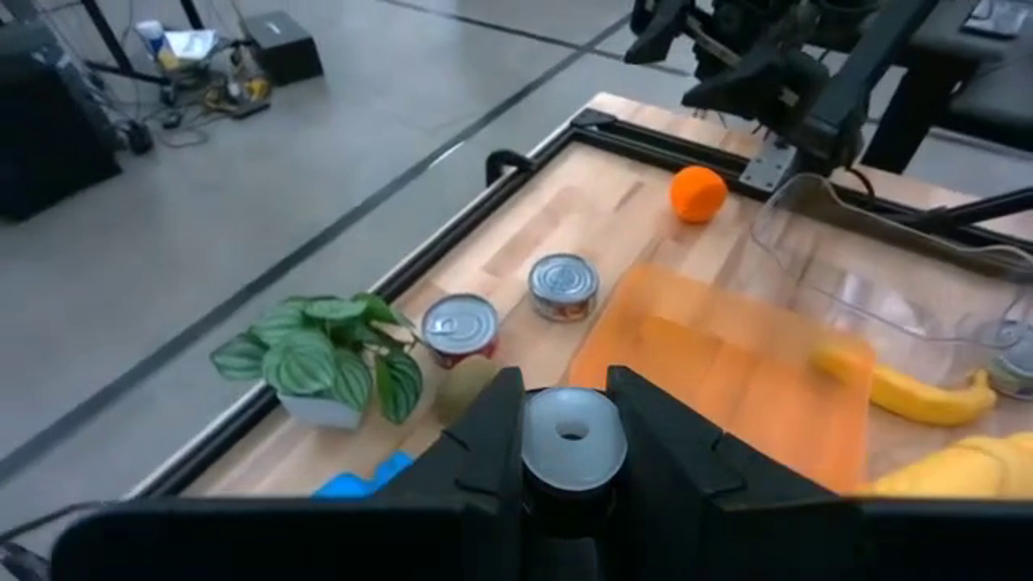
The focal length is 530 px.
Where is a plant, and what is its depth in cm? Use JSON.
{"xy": [320, 346], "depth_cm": 43.2}
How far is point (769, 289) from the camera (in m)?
0.652
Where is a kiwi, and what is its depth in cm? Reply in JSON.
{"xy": [475, 370], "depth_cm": 52.4}
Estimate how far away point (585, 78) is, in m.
2.826
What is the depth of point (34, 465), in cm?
137.8
